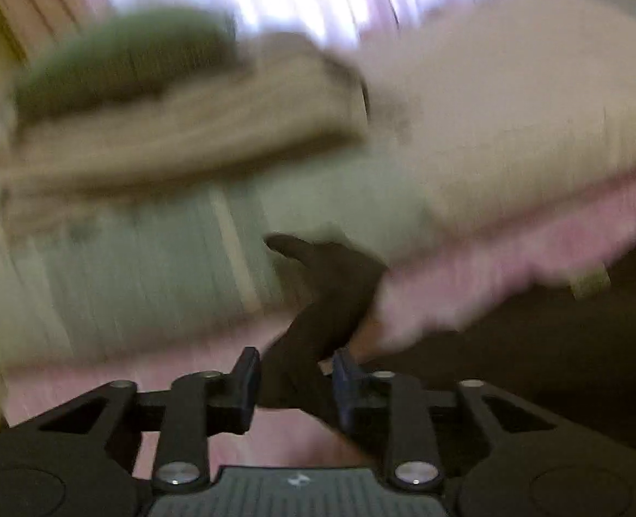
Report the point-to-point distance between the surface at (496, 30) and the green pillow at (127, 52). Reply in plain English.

Best guess: 0.736 meters.

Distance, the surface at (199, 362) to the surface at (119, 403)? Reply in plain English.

0.489 meters

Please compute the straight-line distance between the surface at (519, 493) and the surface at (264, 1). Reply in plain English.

My estimate is 1.534 meters.

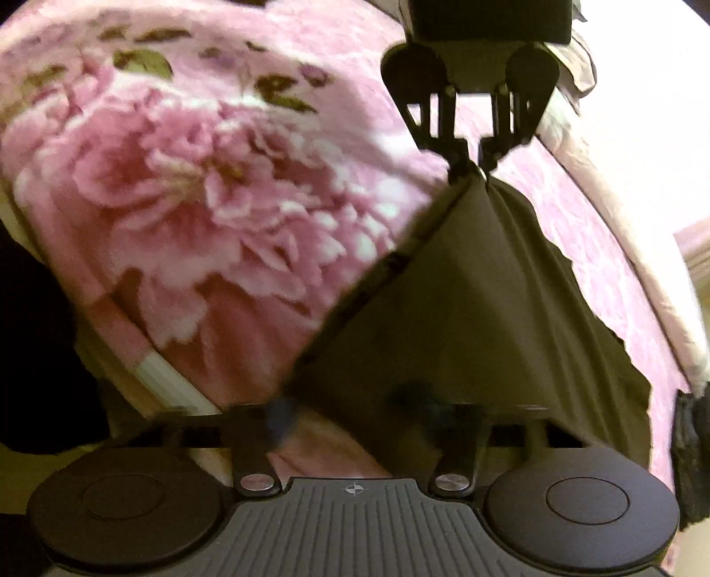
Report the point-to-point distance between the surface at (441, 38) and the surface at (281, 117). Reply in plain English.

Best guess: 0.145 meters.

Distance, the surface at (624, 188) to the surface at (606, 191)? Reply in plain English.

0.051 meters

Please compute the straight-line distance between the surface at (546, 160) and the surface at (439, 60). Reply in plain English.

My estimate is 0.404 meters.

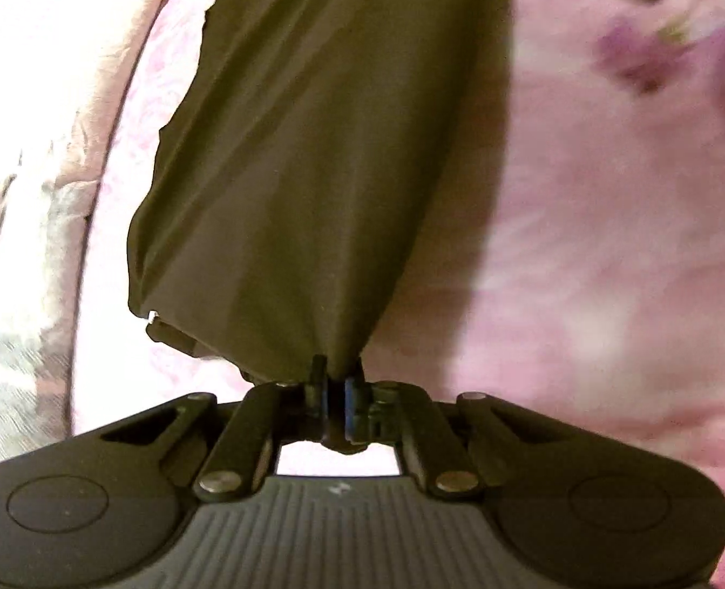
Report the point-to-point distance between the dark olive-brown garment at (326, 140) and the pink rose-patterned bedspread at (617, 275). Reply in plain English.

Best guess: 0.148 meters.

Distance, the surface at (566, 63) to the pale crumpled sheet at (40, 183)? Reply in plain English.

0.554 meters

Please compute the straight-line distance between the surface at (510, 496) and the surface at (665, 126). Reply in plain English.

My estimate is 0.188 meters.

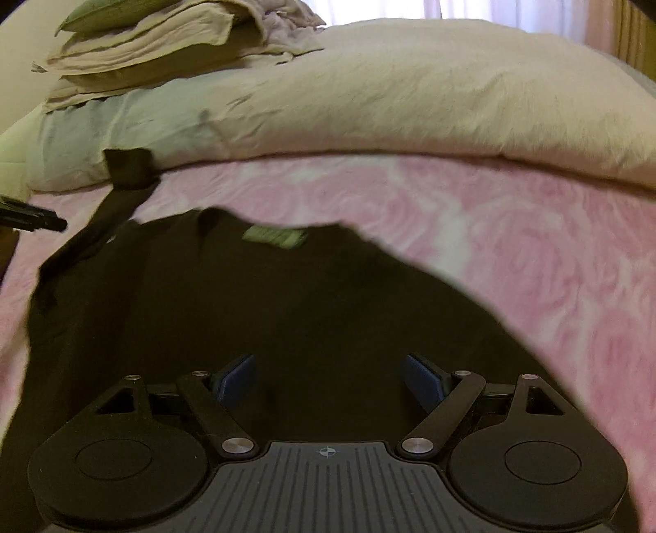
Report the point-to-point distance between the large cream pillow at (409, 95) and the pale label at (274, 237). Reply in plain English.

Best guess: 0.209 meters.

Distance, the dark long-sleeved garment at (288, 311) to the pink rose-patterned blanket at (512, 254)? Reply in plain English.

0.188 meters

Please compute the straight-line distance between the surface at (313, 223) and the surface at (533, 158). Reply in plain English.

My estimate is 0.254 meters.

